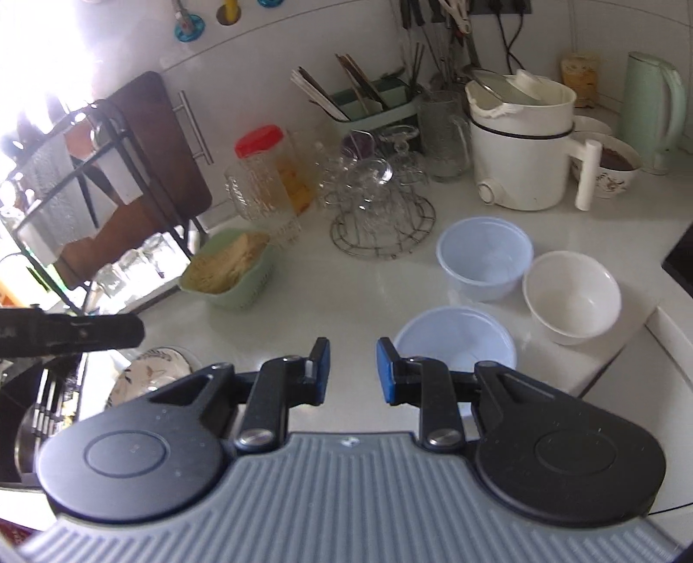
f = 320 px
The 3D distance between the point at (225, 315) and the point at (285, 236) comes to 17 centimetres.
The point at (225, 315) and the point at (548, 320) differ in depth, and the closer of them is the point at (548, 320).
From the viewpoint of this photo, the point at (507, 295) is 36 centimetres away.
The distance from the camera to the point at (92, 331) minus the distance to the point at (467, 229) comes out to -29 centimetres.
